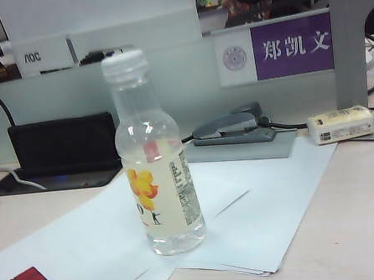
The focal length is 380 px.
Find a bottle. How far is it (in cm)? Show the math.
Pixel: (153, 167)
Edges: (122, 53), (181, 252)
Apparent size = √((181 − 122)² + (252 − 53)²) = 208 px
Real size ≈ 20.2 cm
Distance from the camera = focal length × real size / apparent size = 380 × 20.2 / 208 = 36.9 cm
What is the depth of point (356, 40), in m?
0.529
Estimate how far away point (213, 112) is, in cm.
65.4
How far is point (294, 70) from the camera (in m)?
0.580
